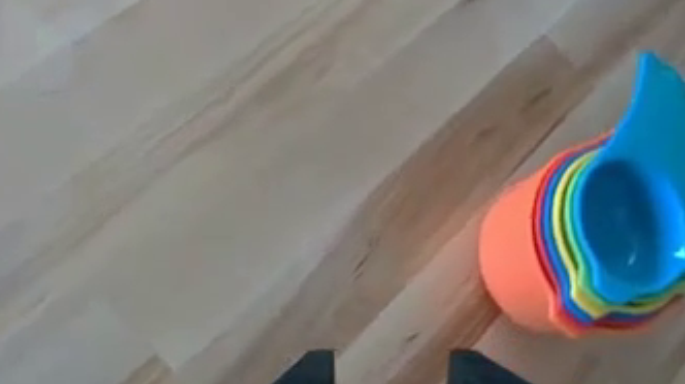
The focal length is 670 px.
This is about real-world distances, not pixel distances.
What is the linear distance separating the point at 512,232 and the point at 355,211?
72mm

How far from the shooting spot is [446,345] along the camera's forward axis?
311 millimetres

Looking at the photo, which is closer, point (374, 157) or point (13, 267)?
point (13, 267)

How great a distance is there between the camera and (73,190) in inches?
10.77

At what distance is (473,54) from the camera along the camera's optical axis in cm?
36.9

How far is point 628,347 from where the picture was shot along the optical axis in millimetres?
348

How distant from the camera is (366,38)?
347mm

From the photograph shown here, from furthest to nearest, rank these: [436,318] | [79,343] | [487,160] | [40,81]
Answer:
[487,160]
[436,318]
[40,81]
[79,343]

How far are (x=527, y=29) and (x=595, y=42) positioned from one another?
4.8 centimetres

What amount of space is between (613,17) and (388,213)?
0.206 meters

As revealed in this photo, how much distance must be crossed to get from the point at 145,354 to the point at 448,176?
0.170 metres

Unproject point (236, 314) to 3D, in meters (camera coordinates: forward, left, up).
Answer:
(0.281, 0.045, -0.053)

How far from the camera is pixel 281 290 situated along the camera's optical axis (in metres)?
0.292

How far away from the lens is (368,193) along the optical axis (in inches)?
12.65

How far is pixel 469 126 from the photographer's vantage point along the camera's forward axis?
35.4 centimetres

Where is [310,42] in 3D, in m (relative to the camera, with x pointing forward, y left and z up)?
(0.335, 0.016, 0.072)

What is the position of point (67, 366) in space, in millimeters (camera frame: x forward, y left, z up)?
(252, 107, -68)

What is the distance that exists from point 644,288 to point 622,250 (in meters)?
0.022

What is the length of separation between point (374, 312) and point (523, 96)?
0.502 feet

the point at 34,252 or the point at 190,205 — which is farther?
the point at 190,205

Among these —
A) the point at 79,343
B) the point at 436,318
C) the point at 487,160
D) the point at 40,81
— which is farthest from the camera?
the point at 487,160

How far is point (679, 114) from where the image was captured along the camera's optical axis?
1.046 feet
